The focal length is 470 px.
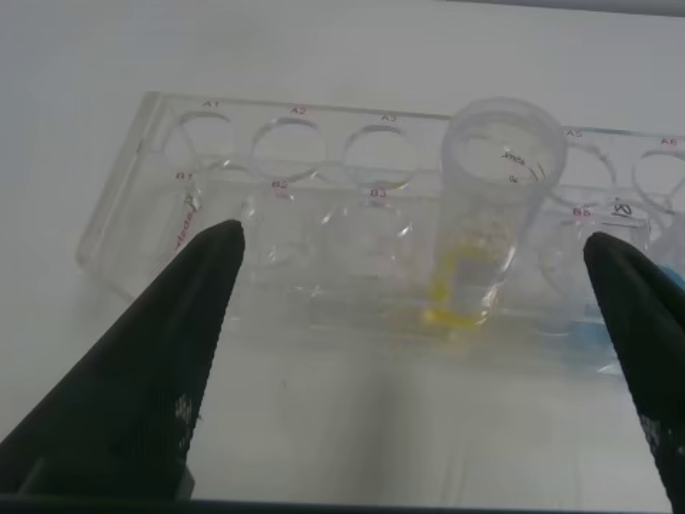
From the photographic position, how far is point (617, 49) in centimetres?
29.3

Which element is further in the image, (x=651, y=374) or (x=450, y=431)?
(x=450, y=431)

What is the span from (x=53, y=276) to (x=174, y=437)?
204 mm

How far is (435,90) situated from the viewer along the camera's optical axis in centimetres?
28.6

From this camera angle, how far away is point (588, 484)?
18.1 cm

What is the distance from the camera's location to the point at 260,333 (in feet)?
0.728

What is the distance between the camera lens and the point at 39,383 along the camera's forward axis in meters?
0.220

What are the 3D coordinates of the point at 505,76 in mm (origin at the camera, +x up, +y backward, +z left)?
(115, -288, -104)

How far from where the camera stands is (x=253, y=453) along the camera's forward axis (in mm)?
198

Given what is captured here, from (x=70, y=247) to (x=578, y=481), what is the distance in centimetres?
26.7

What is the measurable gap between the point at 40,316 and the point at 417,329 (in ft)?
0.602

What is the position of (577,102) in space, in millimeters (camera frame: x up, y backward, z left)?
(95, -275, -145)

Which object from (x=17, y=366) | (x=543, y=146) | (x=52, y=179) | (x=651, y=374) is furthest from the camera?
(x=52, y=179)

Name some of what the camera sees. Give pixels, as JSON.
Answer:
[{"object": "rack", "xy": [150, 186]}]

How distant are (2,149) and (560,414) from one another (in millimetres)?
336

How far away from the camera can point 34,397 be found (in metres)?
0.217

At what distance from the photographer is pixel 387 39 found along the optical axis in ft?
1.015

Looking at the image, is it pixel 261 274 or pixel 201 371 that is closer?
pixel 201 371
